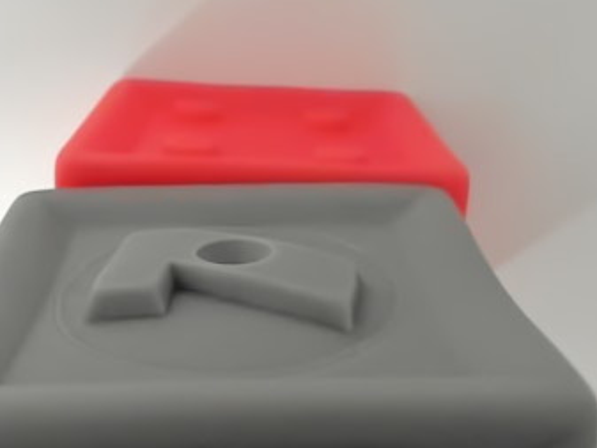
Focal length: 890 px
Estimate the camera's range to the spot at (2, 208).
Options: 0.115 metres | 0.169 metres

0.169 metres

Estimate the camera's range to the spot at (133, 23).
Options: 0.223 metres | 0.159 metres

0.159 metres

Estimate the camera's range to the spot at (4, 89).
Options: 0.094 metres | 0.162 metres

0.162 metres

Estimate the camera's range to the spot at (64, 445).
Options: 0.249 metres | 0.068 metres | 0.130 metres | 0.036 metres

0.068 metres

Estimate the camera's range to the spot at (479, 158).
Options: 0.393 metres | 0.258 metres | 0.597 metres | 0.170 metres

0.170 metres

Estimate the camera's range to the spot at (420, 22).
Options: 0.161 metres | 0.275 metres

0.161 metres

